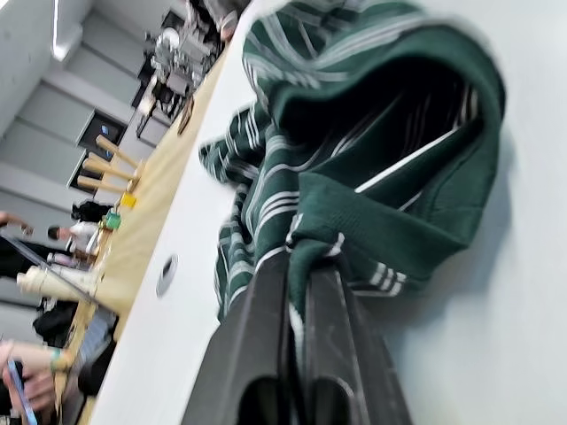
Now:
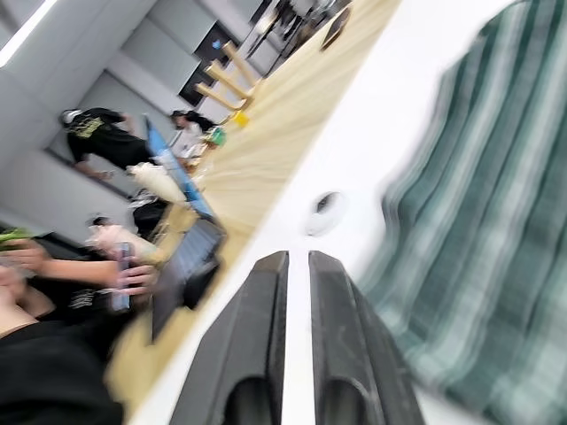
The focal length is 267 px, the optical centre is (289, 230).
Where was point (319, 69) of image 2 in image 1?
[177, 150]
